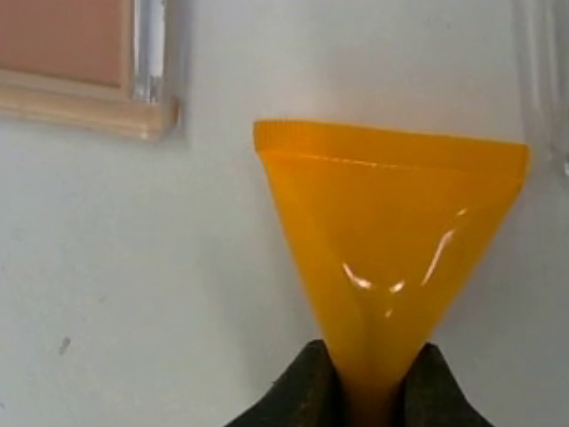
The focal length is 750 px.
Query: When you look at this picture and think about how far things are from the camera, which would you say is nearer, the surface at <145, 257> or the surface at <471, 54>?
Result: the surface at <471, 54>
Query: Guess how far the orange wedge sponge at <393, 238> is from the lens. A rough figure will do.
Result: 121 millimetres
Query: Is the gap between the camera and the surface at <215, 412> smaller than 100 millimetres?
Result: no
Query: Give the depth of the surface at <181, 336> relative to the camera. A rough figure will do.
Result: 162 millimetres
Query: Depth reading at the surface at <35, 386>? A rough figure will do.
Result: 172 millimetres
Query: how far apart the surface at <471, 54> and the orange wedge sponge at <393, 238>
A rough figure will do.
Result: 37 millimetres
